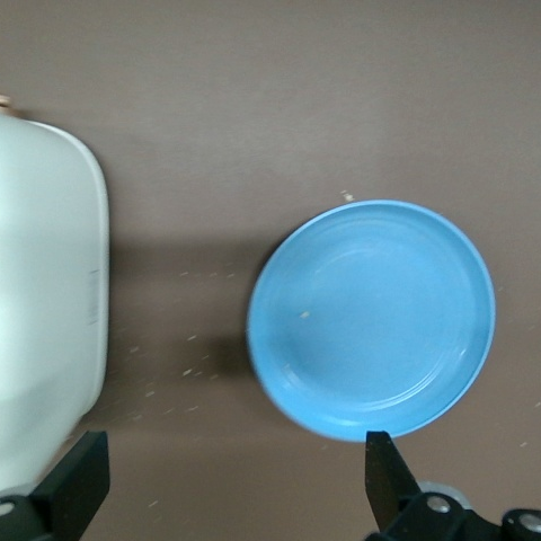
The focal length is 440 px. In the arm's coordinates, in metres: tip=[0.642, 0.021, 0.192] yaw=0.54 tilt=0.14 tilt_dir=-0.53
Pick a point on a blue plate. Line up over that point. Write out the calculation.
Blue plate: at (371, 316)
Going straight down, the gripper lands at: (237, 301)
Offset right in the image: about 0.111 m
Offset up in the image: about -0.017 m
Image right, in the arm's axes = (cos(yaw), sin(yaw)) = (cos(0.54), sin(0.54)) = (0.858, 0.514)
Image up, in the arm's axes = (-sin(yaw), cos(yaw)) = (-0.514, 0.858)
Move = offset right * image right + offset up * image up = 0.111 * (0.858, 0.514) + (-0.017) * (-0.514, 0.858) = (0.104, 0.042) m
New position = tip + move = (0.642, 0.021) + (0.104, 0.042) = (0.746, 0.063) m
Length of the move = sqrt(0.104^2 + 0.042^2) = 0.112 m
Lined up before moving (within 0.02 m)? 0.112 >= 0.02, so no
